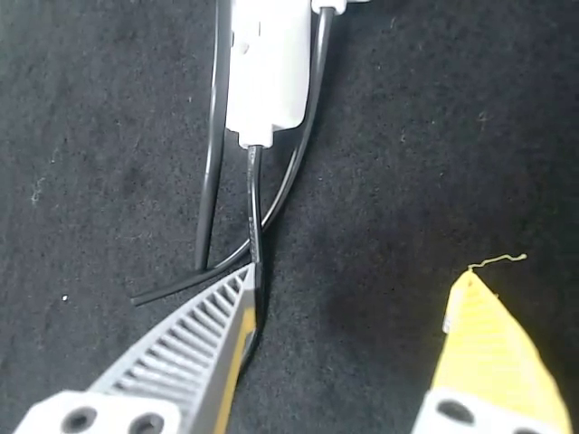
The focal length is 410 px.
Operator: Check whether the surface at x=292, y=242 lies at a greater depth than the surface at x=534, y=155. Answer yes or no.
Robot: yes
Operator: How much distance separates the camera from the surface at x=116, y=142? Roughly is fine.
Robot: 18 cm
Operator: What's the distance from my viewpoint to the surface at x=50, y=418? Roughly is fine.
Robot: 7 cm
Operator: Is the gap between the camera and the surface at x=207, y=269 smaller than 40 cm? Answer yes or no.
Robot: yes
